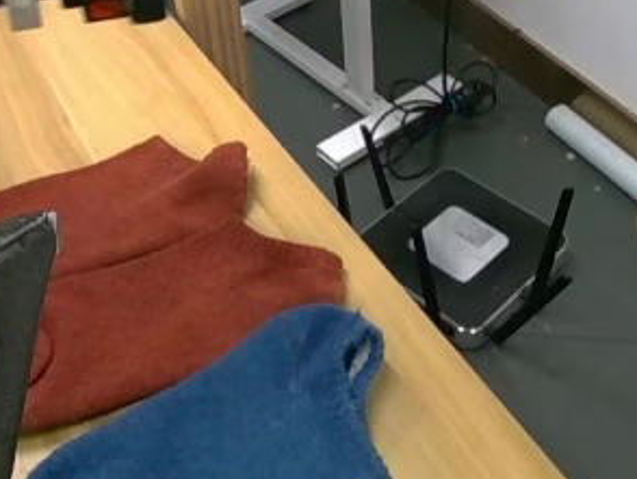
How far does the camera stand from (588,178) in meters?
1.350

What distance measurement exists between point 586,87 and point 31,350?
52.61 inches

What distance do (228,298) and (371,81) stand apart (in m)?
1.071

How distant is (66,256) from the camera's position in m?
0.442

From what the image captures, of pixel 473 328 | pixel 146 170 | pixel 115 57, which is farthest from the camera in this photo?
pixel 473 328

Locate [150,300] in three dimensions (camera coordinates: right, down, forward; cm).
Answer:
(-8.3, 2.9, 41.9)

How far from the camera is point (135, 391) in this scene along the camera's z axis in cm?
38.5

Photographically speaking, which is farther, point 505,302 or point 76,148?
point 505,302

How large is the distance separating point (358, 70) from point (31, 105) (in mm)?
918

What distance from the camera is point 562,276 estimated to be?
123.8cm

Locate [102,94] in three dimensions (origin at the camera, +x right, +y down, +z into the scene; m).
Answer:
(-0.143, -0.096, 0.550)

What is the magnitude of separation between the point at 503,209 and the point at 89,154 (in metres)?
0.834

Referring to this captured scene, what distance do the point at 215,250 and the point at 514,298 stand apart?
0.766 metres

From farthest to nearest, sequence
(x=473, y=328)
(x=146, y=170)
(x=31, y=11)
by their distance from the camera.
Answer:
(x=473, y=328), (x=146, y=170), (x=31, y=11)

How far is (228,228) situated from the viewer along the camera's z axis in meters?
0.447

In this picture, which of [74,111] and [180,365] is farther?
[74,111]

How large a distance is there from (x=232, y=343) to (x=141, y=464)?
7.0cm

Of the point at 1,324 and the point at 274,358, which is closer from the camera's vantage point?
the point at 1,324

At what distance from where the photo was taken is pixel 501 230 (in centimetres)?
121.1

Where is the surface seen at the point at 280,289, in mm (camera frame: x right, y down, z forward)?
(-19, 23, 413)

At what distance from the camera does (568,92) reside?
4.477 feet

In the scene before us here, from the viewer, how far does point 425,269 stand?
1.140 metres

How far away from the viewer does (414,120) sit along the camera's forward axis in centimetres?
134.5
